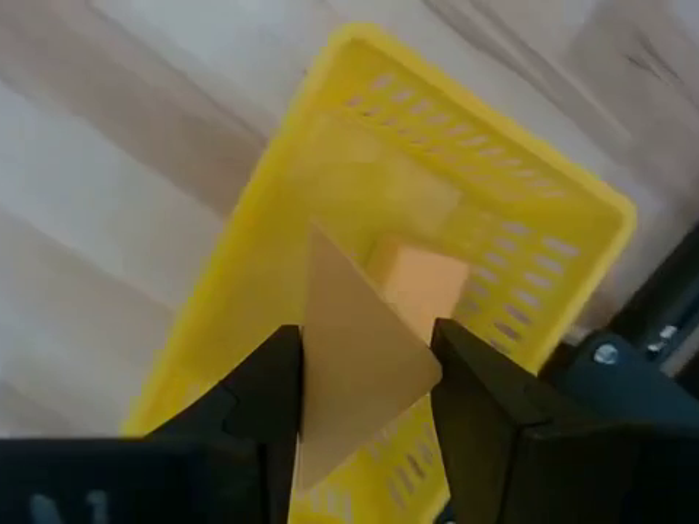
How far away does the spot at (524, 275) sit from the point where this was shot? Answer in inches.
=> 7.2
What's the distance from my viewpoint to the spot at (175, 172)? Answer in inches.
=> 7.0
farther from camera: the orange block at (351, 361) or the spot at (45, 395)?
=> spot at (45, 395)
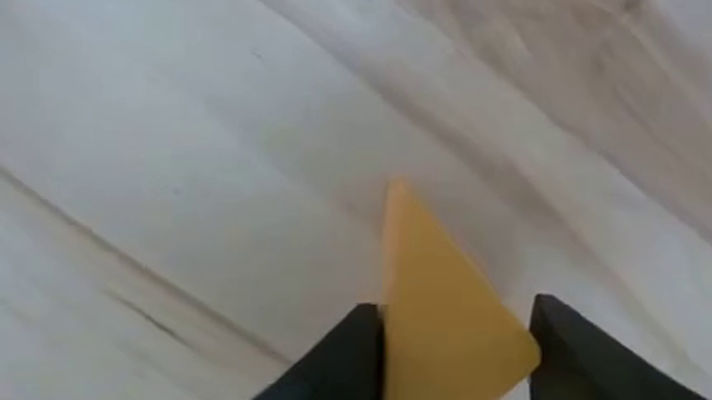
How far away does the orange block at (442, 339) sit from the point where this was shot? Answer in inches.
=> 3.6
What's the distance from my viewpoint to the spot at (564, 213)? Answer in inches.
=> 4.5
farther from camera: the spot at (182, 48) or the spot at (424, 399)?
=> spot at (182, 48)
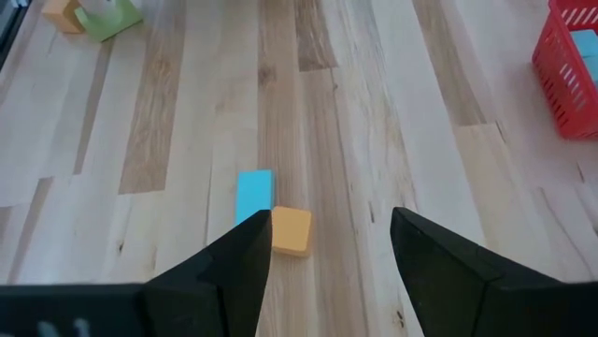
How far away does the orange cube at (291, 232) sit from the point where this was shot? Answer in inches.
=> 8.4
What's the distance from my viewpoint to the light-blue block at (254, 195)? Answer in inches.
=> 9.6
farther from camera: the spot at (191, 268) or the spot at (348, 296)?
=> spot at (348, 296)
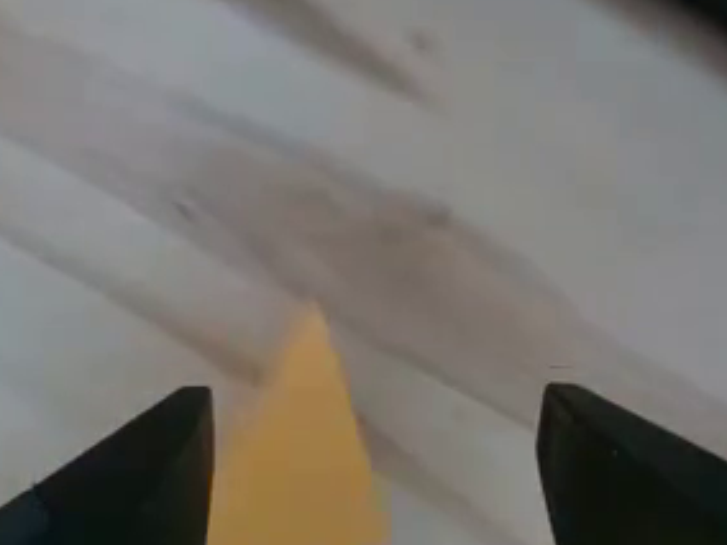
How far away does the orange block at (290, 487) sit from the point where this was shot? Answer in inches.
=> 6.3
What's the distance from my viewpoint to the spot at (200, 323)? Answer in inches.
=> 6.3
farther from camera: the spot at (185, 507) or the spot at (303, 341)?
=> spot at (303, 341)
